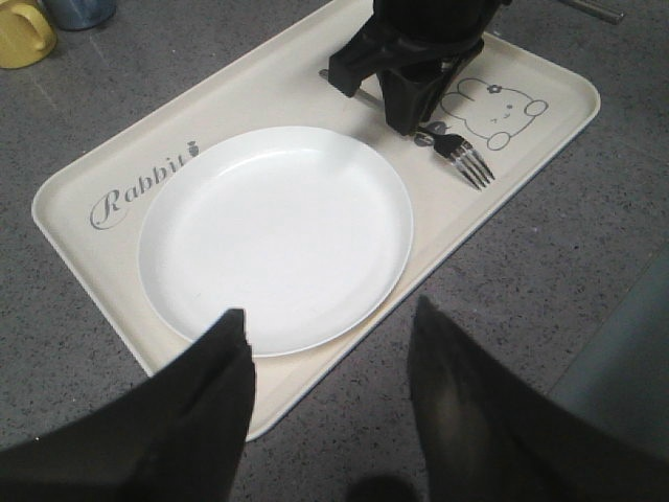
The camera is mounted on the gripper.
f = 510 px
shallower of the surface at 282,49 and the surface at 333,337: surface at 333,337
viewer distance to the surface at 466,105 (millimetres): 416
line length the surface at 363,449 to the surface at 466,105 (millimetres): 274
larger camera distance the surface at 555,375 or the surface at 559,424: surface at 555,375
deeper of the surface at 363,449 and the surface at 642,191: surface at 642,191
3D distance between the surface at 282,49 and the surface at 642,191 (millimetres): 323
